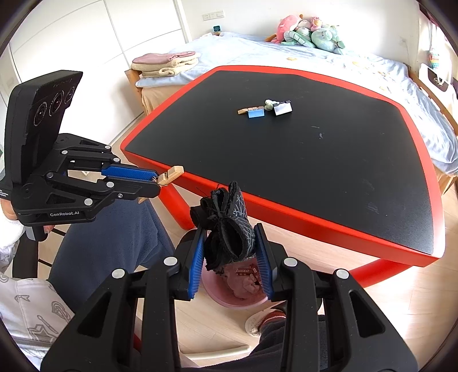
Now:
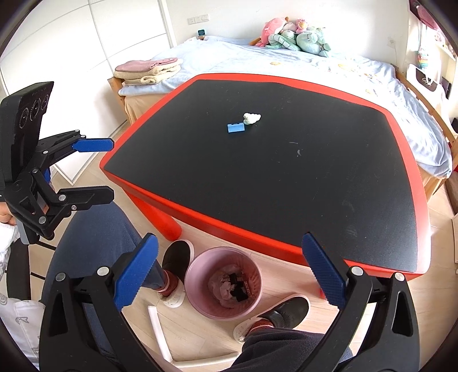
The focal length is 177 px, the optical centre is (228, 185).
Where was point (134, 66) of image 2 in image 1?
[152, 59]
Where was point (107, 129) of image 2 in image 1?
[123, 121]
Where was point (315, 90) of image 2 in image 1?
[331, 83]
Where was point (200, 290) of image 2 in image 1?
[215, 278]
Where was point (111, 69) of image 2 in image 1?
[127, 63]
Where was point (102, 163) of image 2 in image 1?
[123, 145]
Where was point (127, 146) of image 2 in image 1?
[149, 129]
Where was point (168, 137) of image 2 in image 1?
[191, 120]
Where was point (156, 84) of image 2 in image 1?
[175, 76]
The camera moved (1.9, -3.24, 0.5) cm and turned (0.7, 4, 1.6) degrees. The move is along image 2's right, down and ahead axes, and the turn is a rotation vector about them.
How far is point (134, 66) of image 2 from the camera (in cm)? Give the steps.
Same point in image 1: (152, 59)
Lens distortion: too large to triangulate
Depth ≈ 70.9 cm
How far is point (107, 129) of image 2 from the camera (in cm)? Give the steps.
Same point in image 1: (123, 121)
Lens distortion: too large to triangulate
Depth ≈ 123.1 cm
